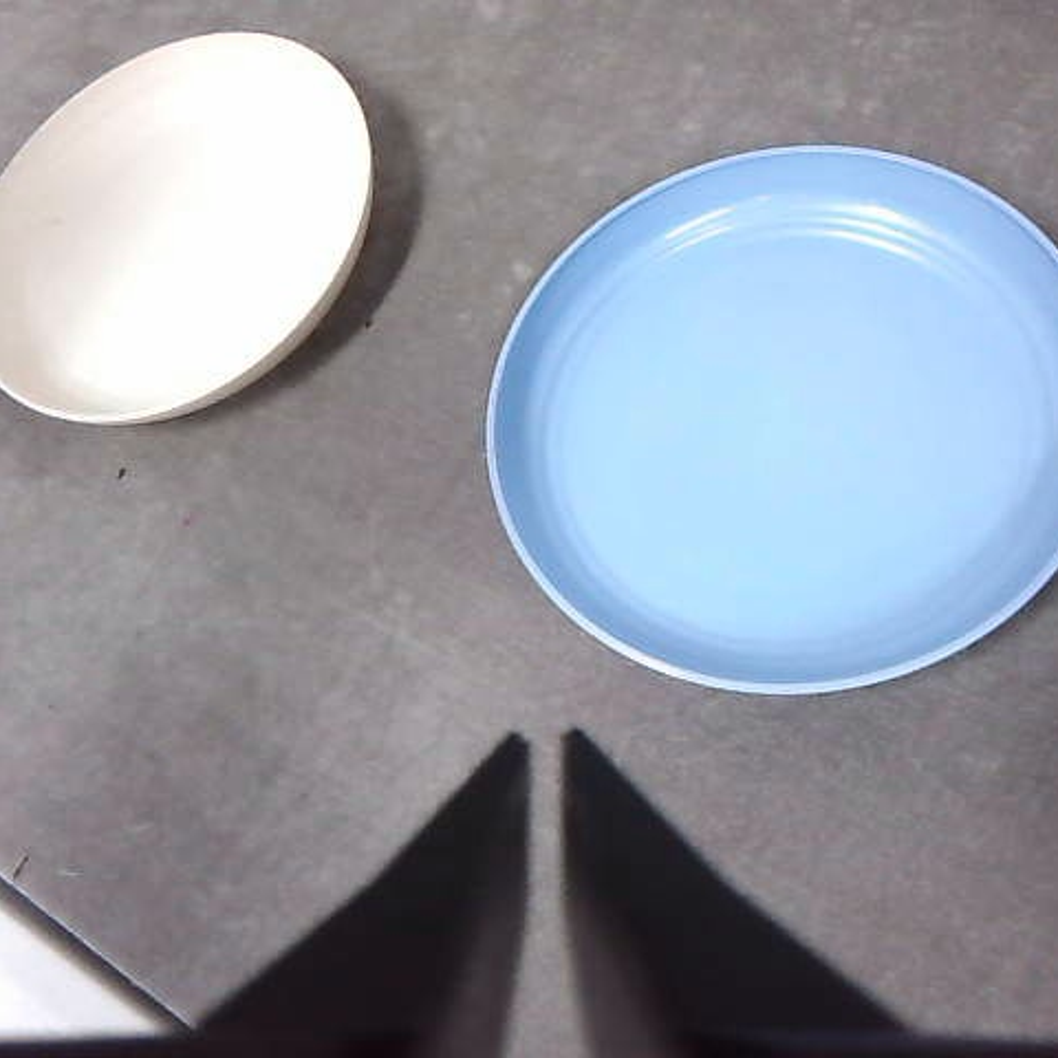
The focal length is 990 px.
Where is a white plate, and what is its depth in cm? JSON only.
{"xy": [168, 228], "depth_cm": 46.1}
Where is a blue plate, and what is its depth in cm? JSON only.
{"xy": [805, 417], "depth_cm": 34.4}
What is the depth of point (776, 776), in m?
0.31
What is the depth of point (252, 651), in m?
0.38
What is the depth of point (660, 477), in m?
0.35
